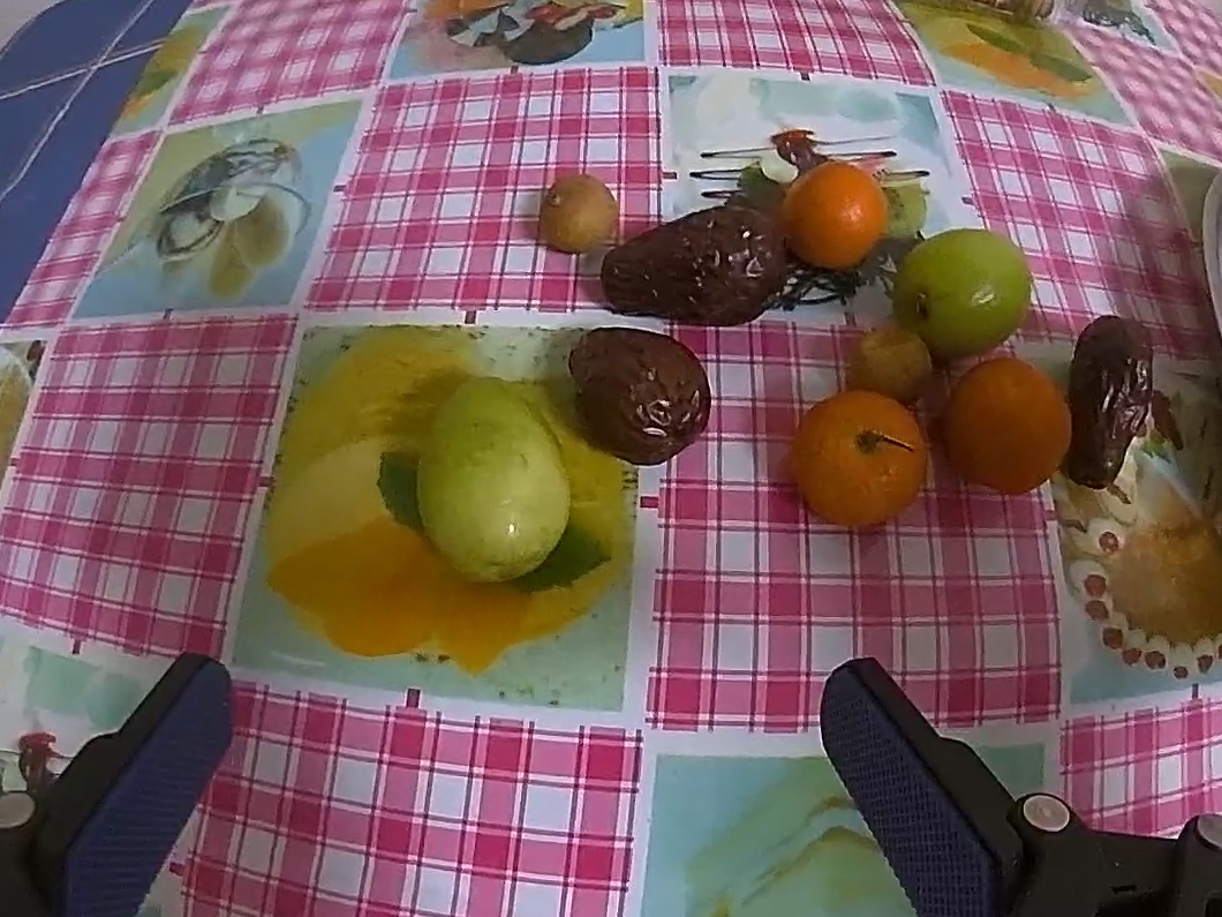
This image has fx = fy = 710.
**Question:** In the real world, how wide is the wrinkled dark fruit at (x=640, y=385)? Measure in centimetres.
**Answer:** Approx. 3.5 cm.

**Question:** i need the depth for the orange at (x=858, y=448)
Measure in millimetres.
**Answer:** Approx. 161 mm.

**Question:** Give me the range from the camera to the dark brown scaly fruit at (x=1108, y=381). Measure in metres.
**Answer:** Approx. 0.160 m.

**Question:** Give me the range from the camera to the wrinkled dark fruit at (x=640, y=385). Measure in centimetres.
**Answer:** Approx. 18.0 cm.

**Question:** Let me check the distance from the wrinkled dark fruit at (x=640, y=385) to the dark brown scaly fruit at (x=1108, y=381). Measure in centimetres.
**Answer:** Approx. 14.9 cm.

